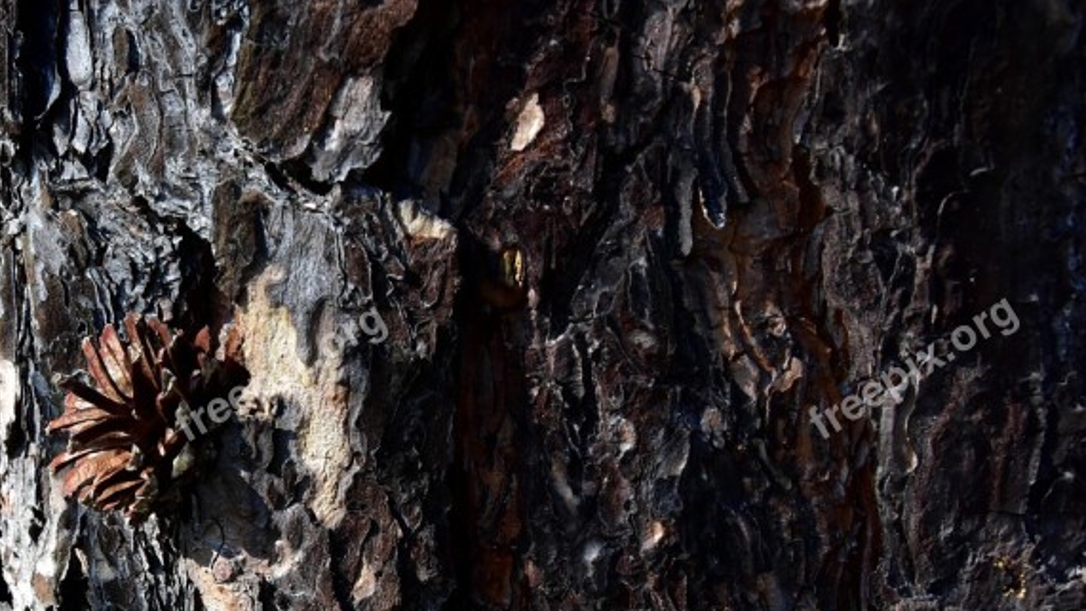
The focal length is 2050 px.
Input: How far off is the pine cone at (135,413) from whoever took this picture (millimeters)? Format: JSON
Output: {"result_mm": 623}
